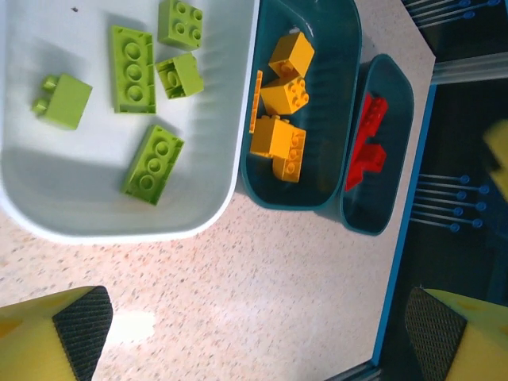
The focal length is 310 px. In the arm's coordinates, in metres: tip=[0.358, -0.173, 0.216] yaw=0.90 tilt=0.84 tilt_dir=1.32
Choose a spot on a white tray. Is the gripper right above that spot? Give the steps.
White tray: at (119, 226)
Where the gripper would land: (72, 205)
Error right in the image ≈ 0.017 m
Error up in the image ≈ -0.011 m
Image right, in the arm's axes = (cos(yaw), sin(yaw)) = (cos(0.90), sin(0.90)) = (0.622, 0.783)
Image up, in the arm's axes = (-sin(yaw), cos(yaw)) = (-0.783, 0.622)
Move = error right × image right + error up × image up = 0.017 × (0.622, 0.783) + (-0.011) × (-0.783, 0.622) = (0.019, 0.006) m
New position = tip + move = (0.358, -0.173) + (0.019, 0.006) = (0.377, -0.167) m
Distance to move = √(0.019² + 0.006²) = 0.01992 m
Lined up (within 0.02 m)? 0.01992 < 0.02, so yes
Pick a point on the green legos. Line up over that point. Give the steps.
Green legos: at (133, 67)
Where the gripper would land: (72, 205)
Error right in the image ≈ 0.050 m
Error up in the image ≈ 0.105 m
Image right, in the arm's axes = (cos(yaw), sin(yaw)) = (cos(0.90), sin(0.90)) = (0.622, 0.783)
Image up, in the arm's axes = (-sin(yaw), cos(yaw)) = (-0.783, 0.622)
Move = error right × image right + error up × image up = 0.050 × (0.622, 0.783) + 0.105 × (-0.783, 0.622) = (-0.051, 0.104) m
New position = tip + move = (0.358, -0.173) + (-0.051, 0.104) = (0.307, -0.069) m
Distance to move = √((-0.051)² + 0.104²) = 0.116 m
Lined up before moving (within 0.02 m)? 0.116 ≥ 0.02, so no
